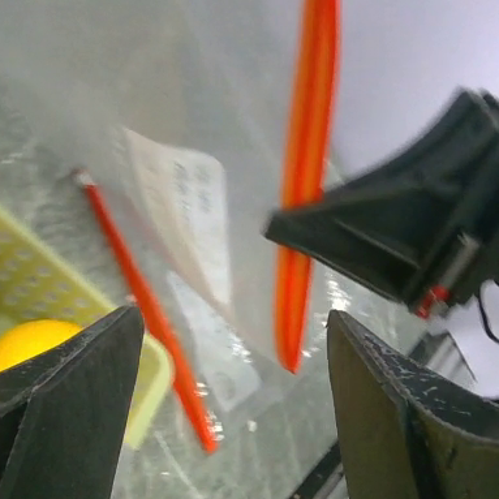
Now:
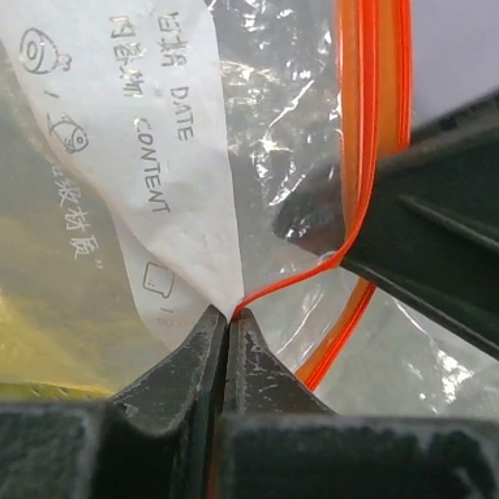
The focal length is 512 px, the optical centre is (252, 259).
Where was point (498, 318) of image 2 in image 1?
moved
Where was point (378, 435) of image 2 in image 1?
on the gripper
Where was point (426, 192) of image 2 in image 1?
moved
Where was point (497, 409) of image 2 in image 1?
hidden
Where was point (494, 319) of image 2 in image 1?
moved
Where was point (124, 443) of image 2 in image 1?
on the gripper
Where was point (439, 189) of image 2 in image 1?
moved
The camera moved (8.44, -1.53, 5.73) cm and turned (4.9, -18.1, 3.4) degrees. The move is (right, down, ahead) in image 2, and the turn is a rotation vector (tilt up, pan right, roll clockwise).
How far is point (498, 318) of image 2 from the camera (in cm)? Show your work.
Same point in image 1: it moved, so can't triangulate
Depth by eye: about 13.2 cm
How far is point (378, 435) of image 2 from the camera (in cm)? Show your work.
Same point in image 1: it moves with the camera, so can't triangulate
Depth by eye: about 3.4 cm
